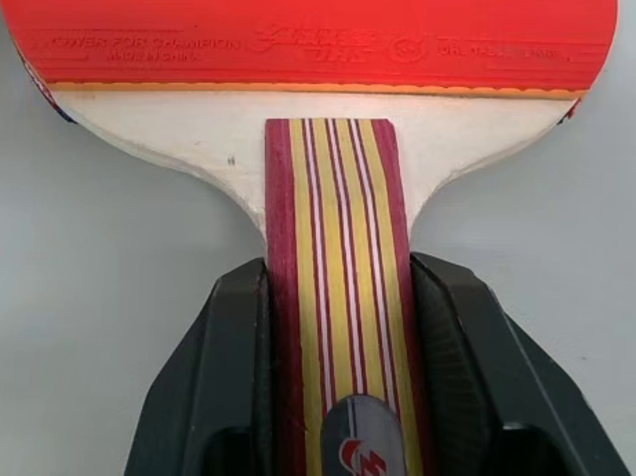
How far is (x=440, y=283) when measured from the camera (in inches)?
3.09

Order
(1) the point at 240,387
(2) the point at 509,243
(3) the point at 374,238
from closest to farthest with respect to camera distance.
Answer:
(1) the point at 240,387
(3) the point at 374,238
(2) the point at 509,243

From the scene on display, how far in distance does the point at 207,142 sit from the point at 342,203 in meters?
0.029

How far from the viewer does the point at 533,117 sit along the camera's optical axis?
4.46 inches

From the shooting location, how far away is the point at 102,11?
0.338ft

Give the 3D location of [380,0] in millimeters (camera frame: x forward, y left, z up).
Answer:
(114, -13, 50)

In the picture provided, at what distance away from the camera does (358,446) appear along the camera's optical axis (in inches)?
2.90

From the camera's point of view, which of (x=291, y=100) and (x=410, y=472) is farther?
(x=291, y=100)

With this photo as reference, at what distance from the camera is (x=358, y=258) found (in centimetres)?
8.6

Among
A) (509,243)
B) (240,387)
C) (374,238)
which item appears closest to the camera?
(240,387)

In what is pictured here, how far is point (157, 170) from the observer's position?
0.390 feet

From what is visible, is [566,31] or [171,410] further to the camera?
[566,31]

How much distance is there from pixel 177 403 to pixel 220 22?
3.03 inches

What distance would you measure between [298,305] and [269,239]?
0.043ft

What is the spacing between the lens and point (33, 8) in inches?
4.00

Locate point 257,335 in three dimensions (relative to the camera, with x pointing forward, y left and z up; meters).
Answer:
(0.068, 0.008, -0.012)

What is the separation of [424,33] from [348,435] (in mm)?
82

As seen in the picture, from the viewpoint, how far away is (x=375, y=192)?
0.308ft

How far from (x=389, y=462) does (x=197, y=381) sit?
0.029 m

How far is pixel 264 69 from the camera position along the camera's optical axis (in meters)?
0.107

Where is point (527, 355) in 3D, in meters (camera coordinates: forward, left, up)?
(0.068, -0.026, -0.014)

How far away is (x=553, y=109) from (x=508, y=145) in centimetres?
1.5
